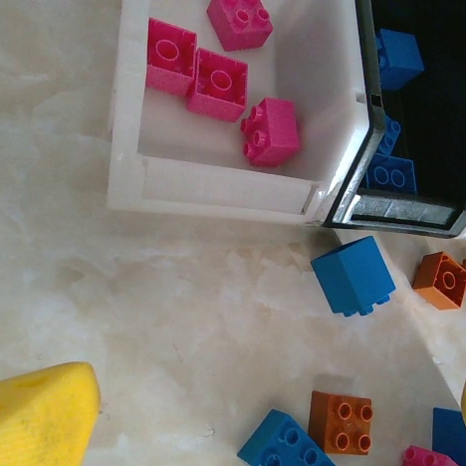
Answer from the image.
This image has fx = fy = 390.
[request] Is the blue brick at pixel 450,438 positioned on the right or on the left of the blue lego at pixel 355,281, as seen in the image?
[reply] Right
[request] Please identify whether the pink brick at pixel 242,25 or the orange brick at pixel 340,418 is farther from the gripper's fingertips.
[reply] The pink brick
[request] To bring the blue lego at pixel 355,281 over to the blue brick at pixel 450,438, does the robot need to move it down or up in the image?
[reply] Down
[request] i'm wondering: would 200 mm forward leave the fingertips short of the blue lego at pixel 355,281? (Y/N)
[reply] N
